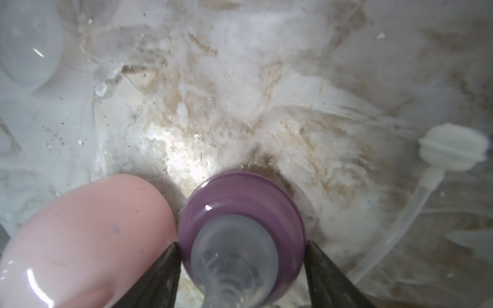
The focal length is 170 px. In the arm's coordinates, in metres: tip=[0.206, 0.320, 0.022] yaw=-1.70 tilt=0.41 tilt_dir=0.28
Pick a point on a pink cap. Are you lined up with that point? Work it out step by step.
Pink cap: pixel (87, 231)
Where the gripper would land: (244, 251)
Error right in the image ≈ -0.063 m
Error up in the image ≈ 0.021 m
Image right, in the arm's axes = (cos(yaw), sin(yaw)) = (cos(-1.70), sin(-1.70)) = (-0.129, -0.992)
Image up, in the arm's axes = (-sin(yaw), cos(yaw)) = (0.992, -0.129)
Move = error right × image right + error up × image up = -0.063 × (-0.129, -0.992) + 0.021 × (0.992, -0.129) = (0.029, 0.060) m
Target = tip + move = (0.206, 0.320) + (0.029, 0.060) = (0.235, 0.380) m
Length of the move = √(0.029² + 0.060²) = 0.067 m
Lined up (within 0.02 m)? 0.067 ≥ 0.02, so no
